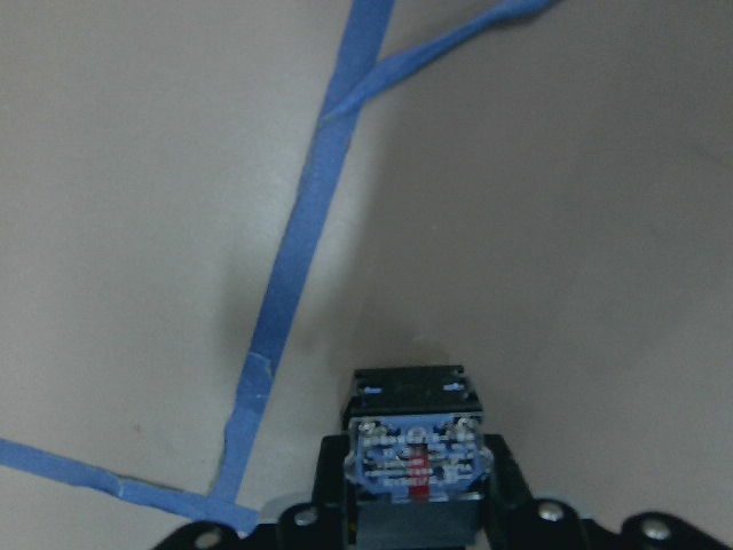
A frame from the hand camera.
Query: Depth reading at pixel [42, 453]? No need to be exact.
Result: Around 7in.
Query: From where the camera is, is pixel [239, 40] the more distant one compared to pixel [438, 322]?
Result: No.
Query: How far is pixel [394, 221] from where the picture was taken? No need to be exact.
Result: Around 6in.
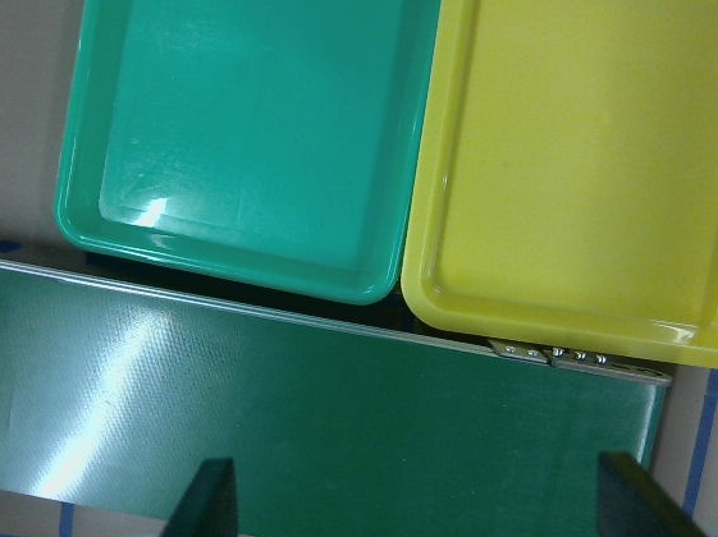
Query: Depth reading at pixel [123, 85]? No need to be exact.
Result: Around 17in.
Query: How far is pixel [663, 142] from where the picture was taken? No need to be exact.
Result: Around 17in.
